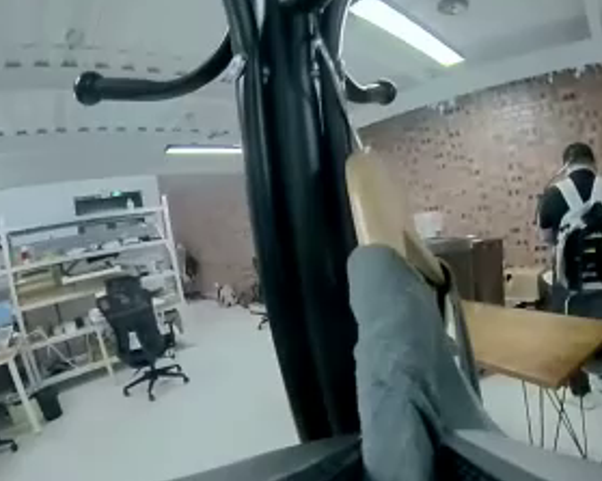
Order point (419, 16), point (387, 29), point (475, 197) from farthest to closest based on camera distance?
point (475, 197), point (419, 16), point (387, 29)

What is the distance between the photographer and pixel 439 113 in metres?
3.065

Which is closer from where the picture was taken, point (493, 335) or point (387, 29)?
point (493, 335)

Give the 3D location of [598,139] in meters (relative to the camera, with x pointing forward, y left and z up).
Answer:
(1.893, -2.326, 0.938)

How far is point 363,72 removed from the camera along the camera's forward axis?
10.656ft

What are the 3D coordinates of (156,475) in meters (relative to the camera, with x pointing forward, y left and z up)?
(1.790, 1.003, -1.406)

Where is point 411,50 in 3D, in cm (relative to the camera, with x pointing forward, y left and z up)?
(269.8, -89.7, 177.6)

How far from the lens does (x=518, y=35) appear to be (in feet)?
7.465

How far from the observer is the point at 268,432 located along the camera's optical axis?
6.851 ft

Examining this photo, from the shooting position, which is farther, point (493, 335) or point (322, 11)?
point (493, 335)

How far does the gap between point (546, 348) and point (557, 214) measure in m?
0.875

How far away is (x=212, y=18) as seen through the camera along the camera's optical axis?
7.530 feet

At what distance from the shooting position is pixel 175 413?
257.8 cm

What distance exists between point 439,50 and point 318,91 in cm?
251.3

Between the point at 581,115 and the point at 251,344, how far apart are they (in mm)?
4321

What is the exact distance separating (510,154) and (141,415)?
13.168ft

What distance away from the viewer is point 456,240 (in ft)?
6.433

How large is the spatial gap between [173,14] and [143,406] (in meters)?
3.112

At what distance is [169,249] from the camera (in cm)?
445.3

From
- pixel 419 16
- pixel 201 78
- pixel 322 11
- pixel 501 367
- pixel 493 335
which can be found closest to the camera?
pixel 322 11

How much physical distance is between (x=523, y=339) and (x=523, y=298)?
1.605 metres

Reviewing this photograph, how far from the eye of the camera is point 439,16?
2.245 metres

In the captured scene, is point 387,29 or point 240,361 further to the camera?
point 240,361
